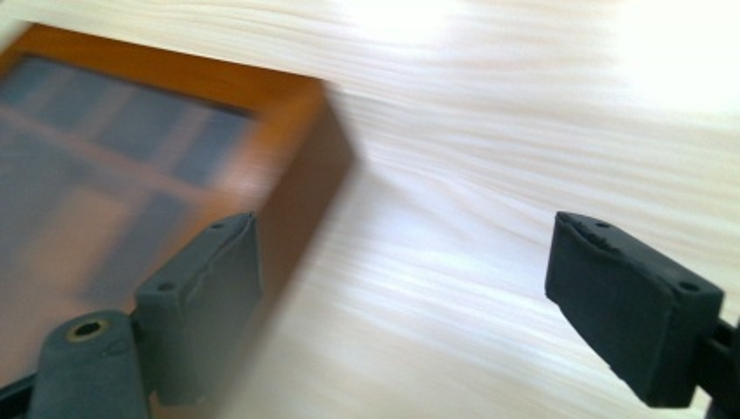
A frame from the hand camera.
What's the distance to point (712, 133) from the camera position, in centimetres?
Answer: 17.3 cm
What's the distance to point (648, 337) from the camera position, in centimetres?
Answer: 6.7 cm
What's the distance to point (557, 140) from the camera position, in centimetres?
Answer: 19.0 cm
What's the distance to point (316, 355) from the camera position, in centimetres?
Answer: 17.2 cm
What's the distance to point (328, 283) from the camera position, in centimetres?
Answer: 18.5 cm
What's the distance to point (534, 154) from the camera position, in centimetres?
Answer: 18.9 cm
